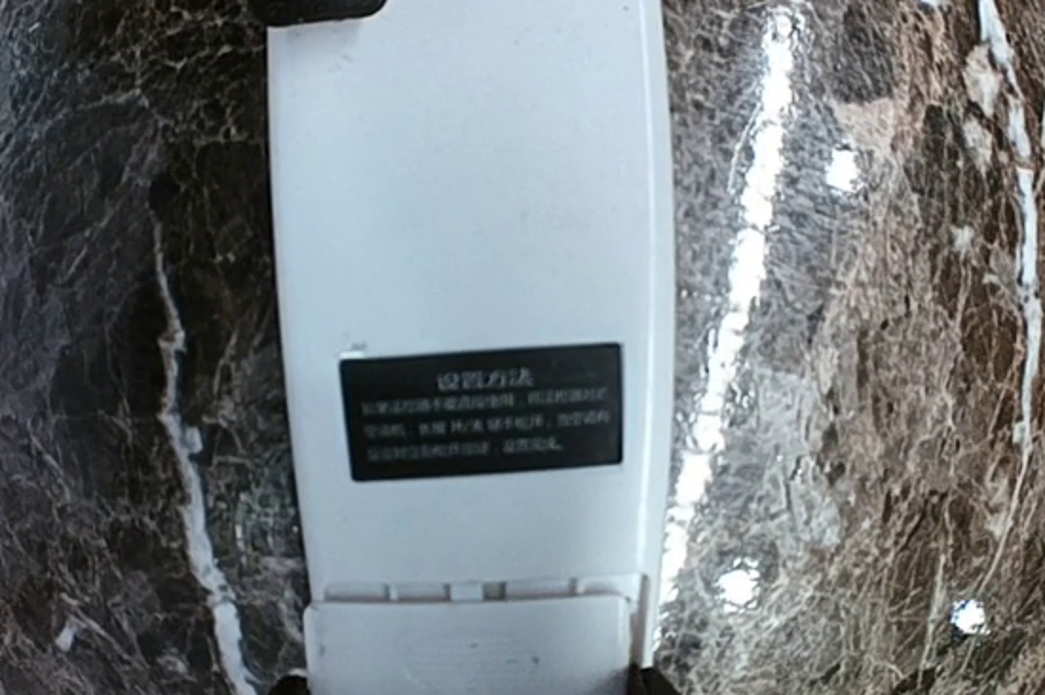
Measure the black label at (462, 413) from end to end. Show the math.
True size ≈ 3.6 cm
Endpoints: (347, 421), (620, 404)
Apparent size = √((620 − 347)² + (421 − 404)²) = 274 px
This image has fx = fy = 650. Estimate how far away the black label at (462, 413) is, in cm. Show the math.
Distance from the camera = focal length × true size / apparent size = 650 × 3.6 / 274 = 8.5 cm
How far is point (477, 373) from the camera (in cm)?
8.3
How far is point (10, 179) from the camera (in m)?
0.099
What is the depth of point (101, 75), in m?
0.096
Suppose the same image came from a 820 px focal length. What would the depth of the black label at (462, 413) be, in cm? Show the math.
Distance from the camera = focal length × true size / apparent size = 820 × 3.6 / 274 = 10.8 cm
